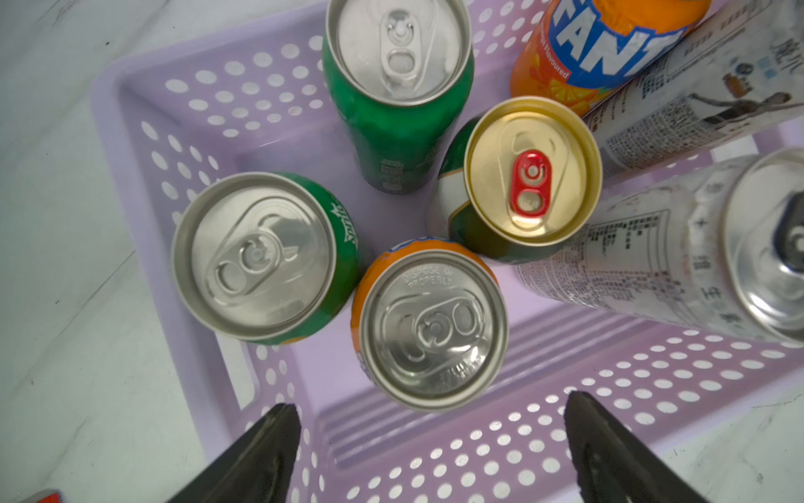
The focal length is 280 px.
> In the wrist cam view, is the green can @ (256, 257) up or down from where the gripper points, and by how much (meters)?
up: 0.042 m
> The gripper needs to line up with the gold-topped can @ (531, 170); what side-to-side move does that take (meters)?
right: 0.043 m
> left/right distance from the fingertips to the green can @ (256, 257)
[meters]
left: 0.055 m
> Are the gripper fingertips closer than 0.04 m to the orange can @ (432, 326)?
yep
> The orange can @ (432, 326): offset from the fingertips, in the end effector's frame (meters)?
right: 0.006 m, up: 0.021 m and forward: 0.016 m
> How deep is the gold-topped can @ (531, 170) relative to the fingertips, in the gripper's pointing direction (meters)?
approx. 0.044 m
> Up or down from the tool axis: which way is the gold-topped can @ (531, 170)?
up
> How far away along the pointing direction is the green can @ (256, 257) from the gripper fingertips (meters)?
approx. 0.025 m
